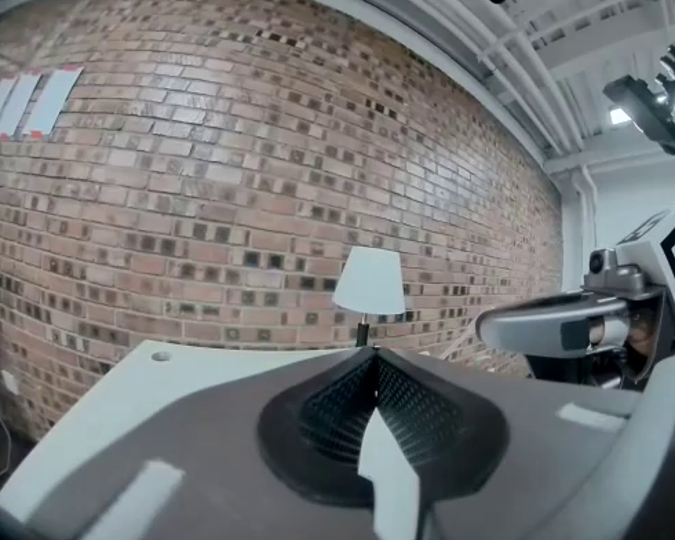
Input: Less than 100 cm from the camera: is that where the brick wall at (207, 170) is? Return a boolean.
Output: True
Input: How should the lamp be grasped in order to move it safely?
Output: By its dark stem, avoiding the shade
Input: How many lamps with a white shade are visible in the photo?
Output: One lamp
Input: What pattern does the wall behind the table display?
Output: It displays rows of reddish-brown bricks interspersed with darker, nearly black ones.
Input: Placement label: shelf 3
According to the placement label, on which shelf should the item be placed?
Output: Shelf 3
